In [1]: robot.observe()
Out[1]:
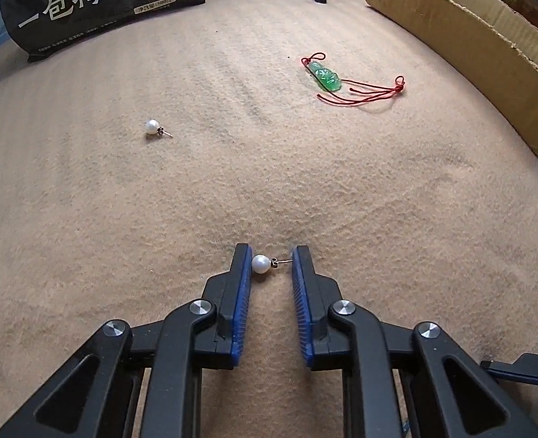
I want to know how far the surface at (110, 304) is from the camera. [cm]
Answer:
Close to 11.5 cm.
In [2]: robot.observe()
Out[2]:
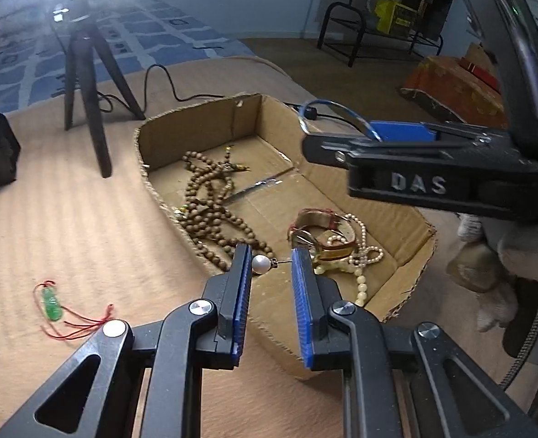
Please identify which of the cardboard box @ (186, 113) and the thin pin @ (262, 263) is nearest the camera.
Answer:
Looks like the thin pin.
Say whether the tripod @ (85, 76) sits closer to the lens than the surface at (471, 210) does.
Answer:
No
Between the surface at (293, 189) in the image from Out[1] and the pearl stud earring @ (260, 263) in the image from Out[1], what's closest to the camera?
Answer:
Should be the pearl stud earring @ (260, 263) in the image from Out[1].
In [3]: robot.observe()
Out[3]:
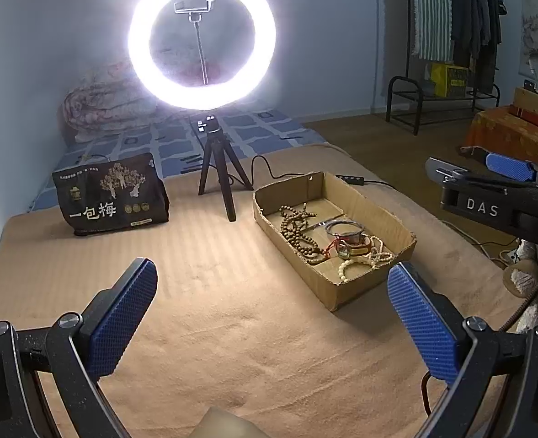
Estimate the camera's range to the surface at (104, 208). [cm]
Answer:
Around 51.0 cm.
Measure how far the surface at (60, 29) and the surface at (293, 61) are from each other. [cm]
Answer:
Best guess: 149.9 cm.
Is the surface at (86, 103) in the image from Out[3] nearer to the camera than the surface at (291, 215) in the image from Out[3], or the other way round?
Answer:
The surface at (291, 215) in the image from Out[3] is the nearer one.
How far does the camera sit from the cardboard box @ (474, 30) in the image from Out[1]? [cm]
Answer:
I'd say 14.4 cm.
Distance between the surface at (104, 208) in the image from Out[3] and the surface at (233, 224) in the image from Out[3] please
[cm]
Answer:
About 27.0 cm, straight-line.
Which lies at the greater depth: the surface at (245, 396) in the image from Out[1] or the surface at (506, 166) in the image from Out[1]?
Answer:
My answer is the surface at (506, 166) in the image from Out[1].
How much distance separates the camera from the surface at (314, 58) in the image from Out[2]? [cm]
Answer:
The depth is 153.2 cm.
